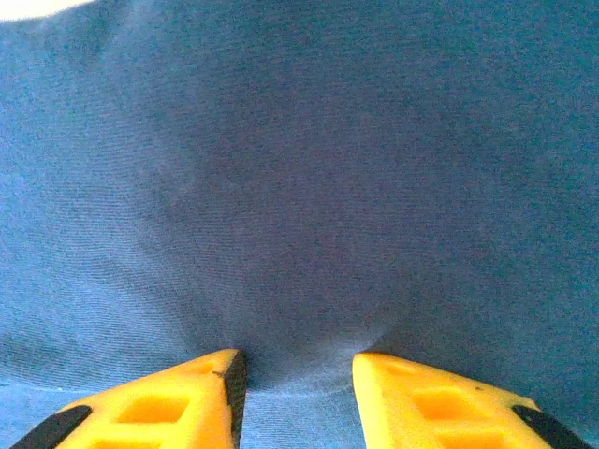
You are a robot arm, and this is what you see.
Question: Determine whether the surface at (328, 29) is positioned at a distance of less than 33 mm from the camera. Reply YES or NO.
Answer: NO

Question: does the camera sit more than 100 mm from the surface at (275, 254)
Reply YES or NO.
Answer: NO

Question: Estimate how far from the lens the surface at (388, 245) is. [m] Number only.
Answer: 0.07

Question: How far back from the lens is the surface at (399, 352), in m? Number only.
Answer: 0.08

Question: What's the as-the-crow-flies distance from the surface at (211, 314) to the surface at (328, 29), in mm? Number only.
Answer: 67

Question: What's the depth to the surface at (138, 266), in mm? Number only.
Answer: 89

